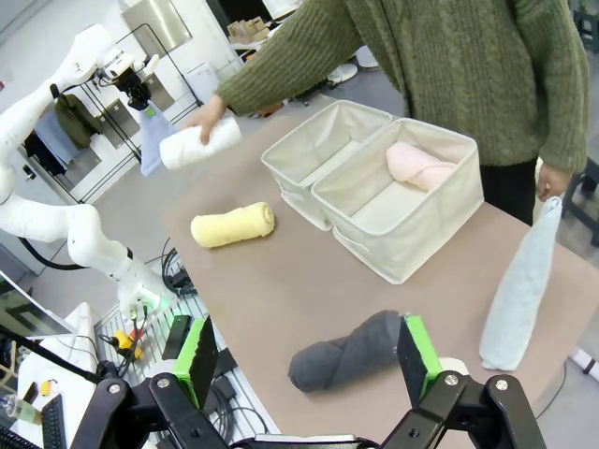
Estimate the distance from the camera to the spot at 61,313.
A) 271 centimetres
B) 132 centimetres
A
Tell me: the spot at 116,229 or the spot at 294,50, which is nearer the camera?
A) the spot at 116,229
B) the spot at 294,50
B
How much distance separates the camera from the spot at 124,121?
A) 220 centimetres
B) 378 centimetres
B
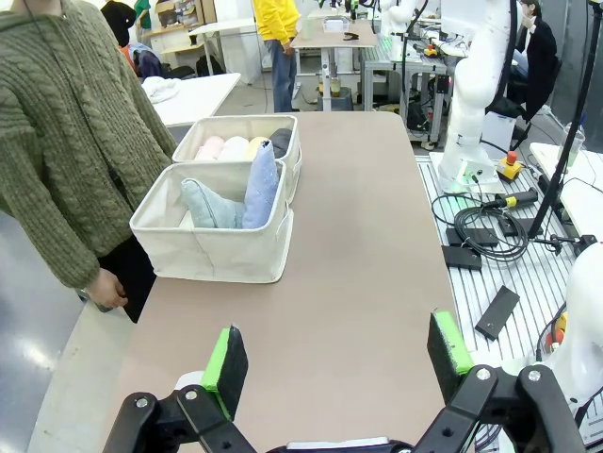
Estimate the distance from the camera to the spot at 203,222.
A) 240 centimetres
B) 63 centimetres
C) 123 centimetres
B
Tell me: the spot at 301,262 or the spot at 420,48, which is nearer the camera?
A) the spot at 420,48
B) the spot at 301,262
B
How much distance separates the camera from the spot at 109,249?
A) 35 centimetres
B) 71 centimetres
B
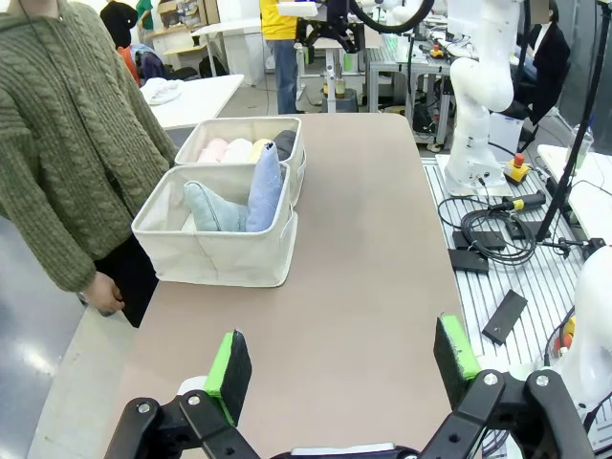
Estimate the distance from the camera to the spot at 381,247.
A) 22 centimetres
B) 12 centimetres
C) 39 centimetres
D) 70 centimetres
D
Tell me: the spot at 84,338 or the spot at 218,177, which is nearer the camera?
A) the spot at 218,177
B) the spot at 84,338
A
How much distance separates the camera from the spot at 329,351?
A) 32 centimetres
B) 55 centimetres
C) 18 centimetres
B
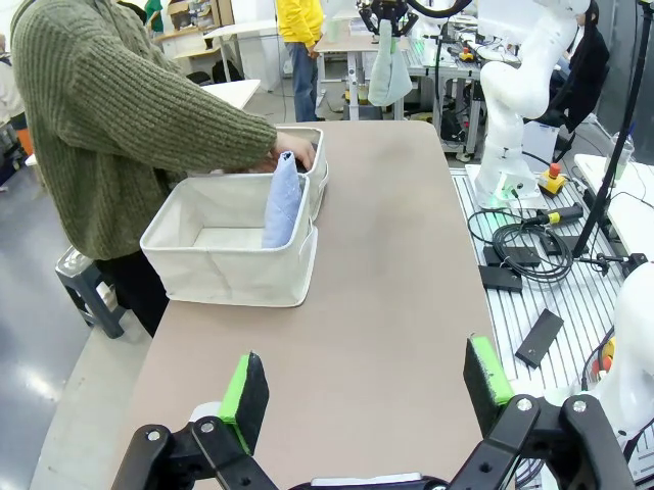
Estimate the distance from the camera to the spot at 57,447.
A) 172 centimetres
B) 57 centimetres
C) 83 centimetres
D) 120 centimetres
D
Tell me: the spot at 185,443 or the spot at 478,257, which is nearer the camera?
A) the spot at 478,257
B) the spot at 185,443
B
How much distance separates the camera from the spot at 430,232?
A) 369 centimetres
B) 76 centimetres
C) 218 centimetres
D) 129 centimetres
B
